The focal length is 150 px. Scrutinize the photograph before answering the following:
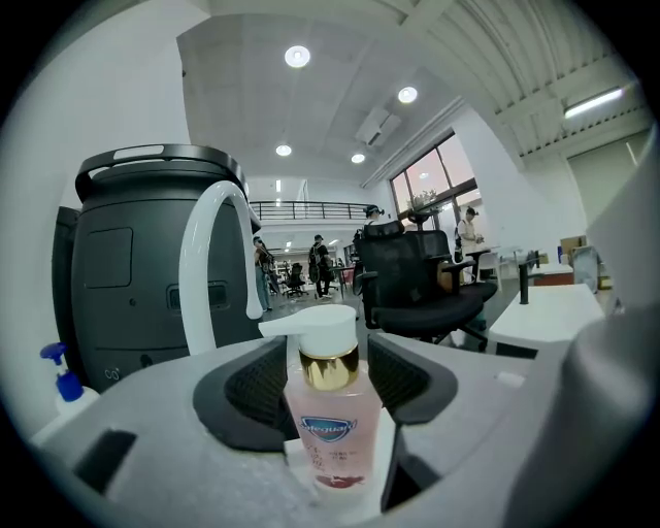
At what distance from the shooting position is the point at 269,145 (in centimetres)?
440.0

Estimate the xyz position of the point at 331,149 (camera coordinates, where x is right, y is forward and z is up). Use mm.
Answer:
(37, 5042, 4052)

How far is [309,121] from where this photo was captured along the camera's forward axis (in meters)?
3.810

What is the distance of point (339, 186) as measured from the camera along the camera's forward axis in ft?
21.356

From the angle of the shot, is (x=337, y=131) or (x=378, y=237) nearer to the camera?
(x=378, y=237)

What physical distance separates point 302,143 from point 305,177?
1.466 m

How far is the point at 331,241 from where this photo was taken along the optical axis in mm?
6036

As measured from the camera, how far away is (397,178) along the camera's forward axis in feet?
19.083

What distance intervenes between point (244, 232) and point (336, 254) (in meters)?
5.719

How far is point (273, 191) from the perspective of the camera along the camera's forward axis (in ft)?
18.370

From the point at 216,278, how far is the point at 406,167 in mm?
6870

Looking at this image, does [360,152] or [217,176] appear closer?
[217,176]

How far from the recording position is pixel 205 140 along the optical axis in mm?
3350

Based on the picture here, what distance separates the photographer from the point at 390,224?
131.1cm

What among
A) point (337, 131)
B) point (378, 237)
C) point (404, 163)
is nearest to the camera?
point (378, 237)

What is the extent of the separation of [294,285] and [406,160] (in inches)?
230.51

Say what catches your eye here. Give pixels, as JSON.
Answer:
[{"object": "bottle", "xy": [331, 423]}]

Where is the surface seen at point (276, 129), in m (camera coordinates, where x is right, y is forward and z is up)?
(-1.671, 3.886, 4.044)
